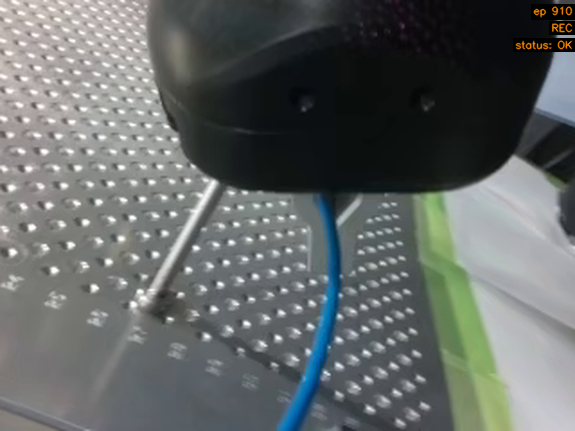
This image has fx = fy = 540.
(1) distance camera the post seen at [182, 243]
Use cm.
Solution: The post seen at [182, 243] sits 25.3cm from the camera.
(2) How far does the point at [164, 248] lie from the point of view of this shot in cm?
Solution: Along the camera's viewing axis, the point at [164, 248] is 31.0cm out.
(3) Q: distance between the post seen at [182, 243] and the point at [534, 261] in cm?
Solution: Straight-line distance, the post seen at [182, 243] to the point at [534, 261]: 49.2cm.
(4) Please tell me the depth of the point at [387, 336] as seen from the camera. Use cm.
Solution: The camera's distance to the point at [387, 336] comes out to 35.5cm.
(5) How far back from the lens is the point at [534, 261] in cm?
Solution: From the lens, the point at [534, 261] is about 61.8cm away.
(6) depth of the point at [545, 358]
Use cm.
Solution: From the viewpoint of this photo, the point at [545, 358] is 44.7cm away.
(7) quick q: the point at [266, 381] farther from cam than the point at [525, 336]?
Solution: No.
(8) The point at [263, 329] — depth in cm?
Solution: From where the picture was taken, the point at [263, 329] is about 30.2cm away.
